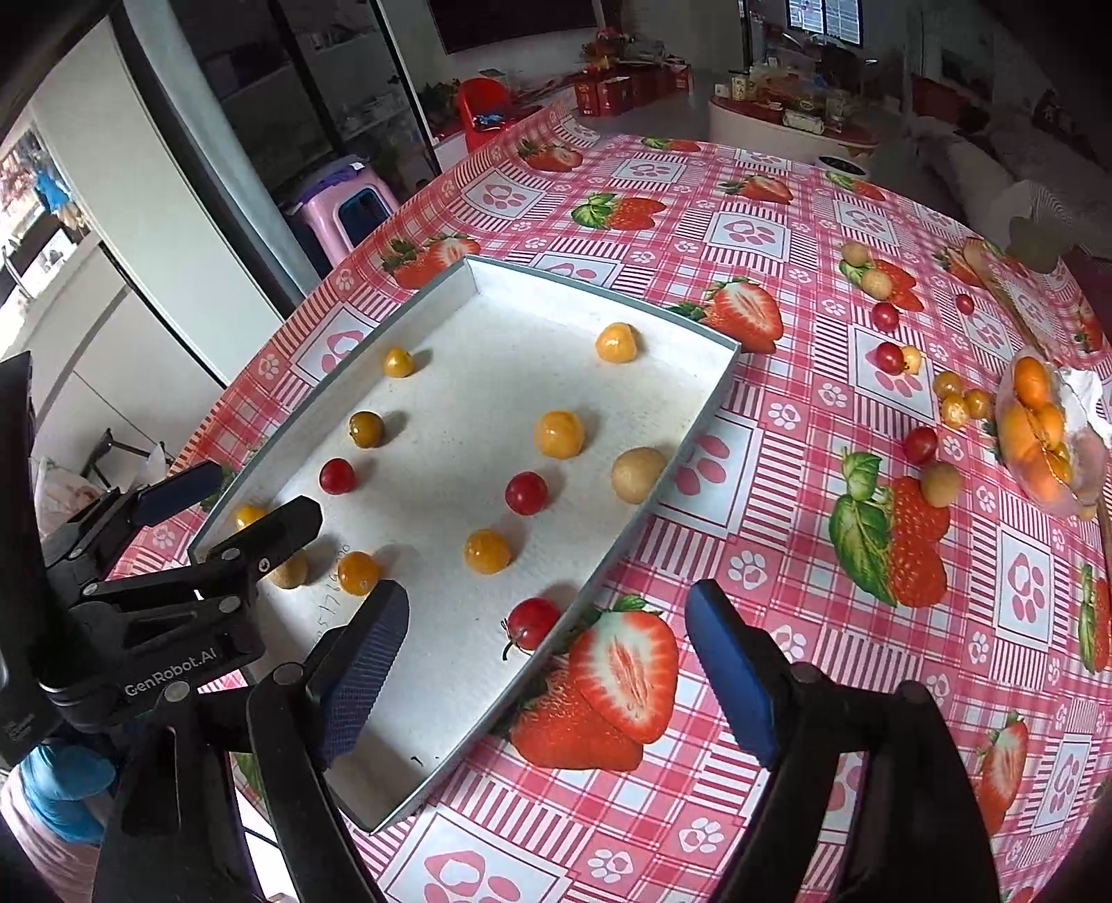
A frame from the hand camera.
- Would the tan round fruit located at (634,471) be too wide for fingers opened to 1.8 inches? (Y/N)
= N
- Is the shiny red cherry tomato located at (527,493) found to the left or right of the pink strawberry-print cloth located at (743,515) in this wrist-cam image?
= left
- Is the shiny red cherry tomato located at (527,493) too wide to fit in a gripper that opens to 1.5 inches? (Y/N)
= N
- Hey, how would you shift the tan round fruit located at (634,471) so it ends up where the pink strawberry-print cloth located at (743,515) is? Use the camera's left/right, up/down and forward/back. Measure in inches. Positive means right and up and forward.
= 2.3, -0.8, 0.3
